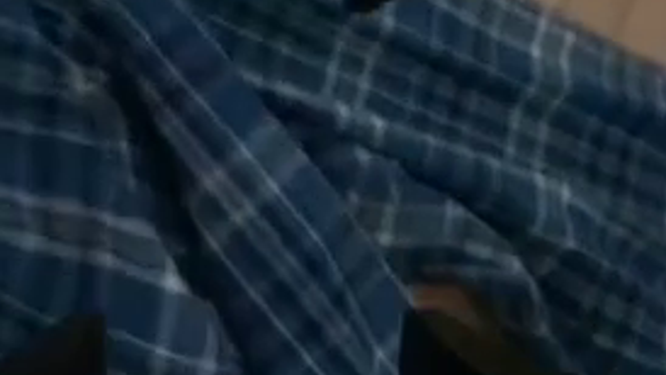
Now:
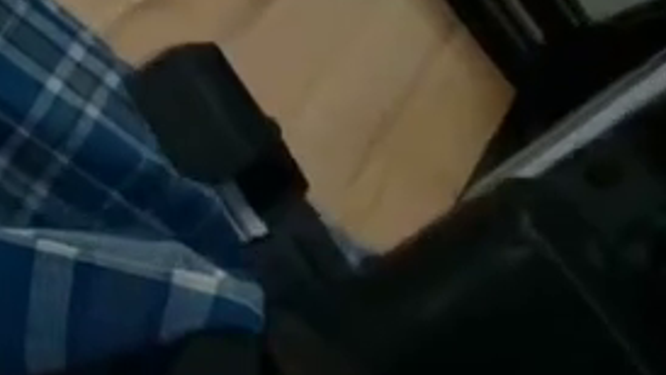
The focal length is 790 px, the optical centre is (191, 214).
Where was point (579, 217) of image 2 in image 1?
moved
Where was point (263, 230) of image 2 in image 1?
moved
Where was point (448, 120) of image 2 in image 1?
out of view
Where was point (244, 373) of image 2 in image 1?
on the gripper
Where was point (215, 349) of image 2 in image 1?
on the gripper
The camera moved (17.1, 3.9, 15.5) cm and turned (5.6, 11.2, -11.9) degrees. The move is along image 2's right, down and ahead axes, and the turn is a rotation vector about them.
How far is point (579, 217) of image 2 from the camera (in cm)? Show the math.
Match in image 1: it moved, so can't triangulate
Depth: about 14.4 cm
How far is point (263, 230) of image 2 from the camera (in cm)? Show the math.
Match in image 1: it moved, so can't triangulate
Depth: about 16.2 cm
